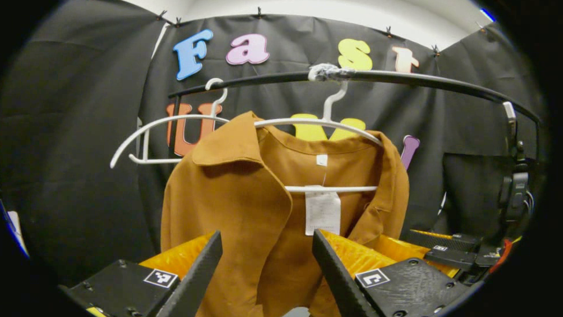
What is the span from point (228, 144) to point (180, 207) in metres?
0.100

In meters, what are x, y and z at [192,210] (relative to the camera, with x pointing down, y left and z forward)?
(0.068, 0.100, 0.187)

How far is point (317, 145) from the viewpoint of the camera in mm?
263

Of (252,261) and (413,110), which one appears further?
(413,110)

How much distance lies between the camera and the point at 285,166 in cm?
24.7

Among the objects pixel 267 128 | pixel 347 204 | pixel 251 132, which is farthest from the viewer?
pixel 347 204

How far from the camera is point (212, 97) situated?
32.16 inches

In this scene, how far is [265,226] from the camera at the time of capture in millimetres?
198

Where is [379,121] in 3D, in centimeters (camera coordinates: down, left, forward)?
(-18.6, -45.0, 76.0)

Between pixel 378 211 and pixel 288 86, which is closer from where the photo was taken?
pixel 378 211

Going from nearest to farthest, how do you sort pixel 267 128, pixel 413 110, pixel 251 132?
pixel 251 132 < pixel 267 128 < pixel 413 110

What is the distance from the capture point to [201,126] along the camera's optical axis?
0.811 m

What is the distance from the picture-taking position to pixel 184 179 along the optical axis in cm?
18.8

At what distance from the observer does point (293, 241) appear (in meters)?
0.267

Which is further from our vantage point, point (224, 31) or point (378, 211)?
point (224, 31)

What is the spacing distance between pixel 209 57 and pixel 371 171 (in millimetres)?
994

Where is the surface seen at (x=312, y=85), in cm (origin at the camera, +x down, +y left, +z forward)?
(-37.9, -14.4, 79.5)

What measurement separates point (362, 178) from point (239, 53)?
91.1 cm

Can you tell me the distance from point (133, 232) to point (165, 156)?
526mm

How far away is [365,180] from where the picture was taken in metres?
0.262

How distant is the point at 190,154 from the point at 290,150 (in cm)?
12.8

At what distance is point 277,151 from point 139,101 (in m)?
0.959

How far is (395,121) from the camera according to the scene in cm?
75.1
